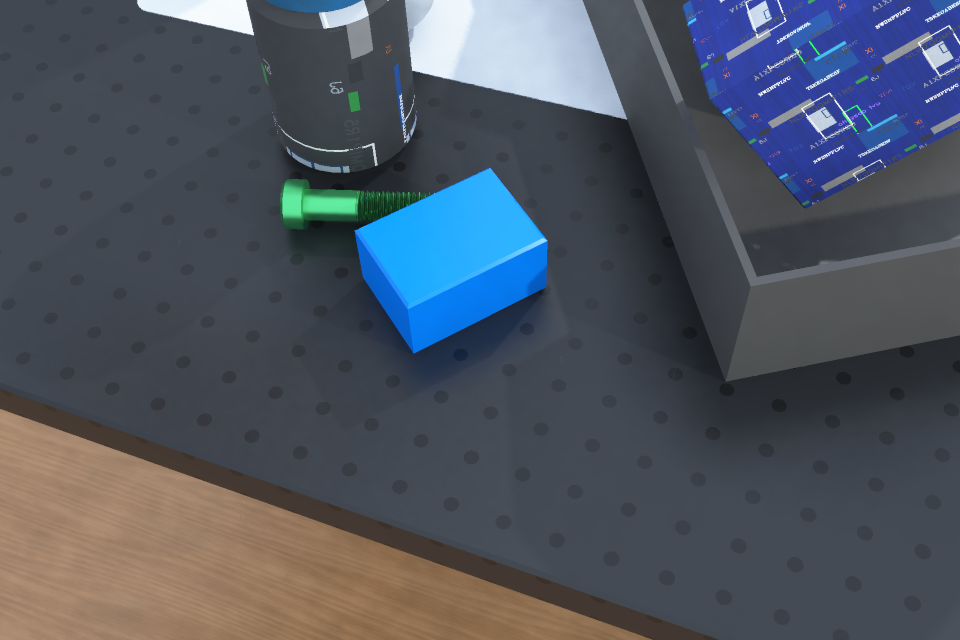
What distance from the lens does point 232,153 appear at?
0.654m

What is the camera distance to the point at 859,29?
48.1 cm

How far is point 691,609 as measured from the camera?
1.666 ft

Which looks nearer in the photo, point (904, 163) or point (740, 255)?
point (740, 255)

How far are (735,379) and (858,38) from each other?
0.163m

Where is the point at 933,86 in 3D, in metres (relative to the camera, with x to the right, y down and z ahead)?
(0.186, -0.096, 0.508)

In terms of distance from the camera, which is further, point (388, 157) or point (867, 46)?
point (388, 157)

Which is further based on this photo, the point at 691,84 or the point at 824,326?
the point at 691,84

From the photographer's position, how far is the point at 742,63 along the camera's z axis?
501 mm

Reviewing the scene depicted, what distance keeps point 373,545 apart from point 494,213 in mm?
843

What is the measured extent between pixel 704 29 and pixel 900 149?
3.94 inches

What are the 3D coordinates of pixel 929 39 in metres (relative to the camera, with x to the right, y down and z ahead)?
(0.177, -0.110, 0.488)

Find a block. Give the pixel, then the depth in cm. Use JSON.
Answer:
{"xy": [452, 259], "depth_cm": 56.1}

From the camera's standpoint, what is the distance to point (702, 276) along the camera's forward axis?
1.877 feet

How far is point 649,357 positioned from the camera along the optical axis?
576 millimetres

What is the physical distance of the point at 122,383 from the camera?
0.576 m

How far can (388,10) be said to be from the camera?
1.865 ft

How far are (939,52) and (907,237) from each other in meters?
0.133
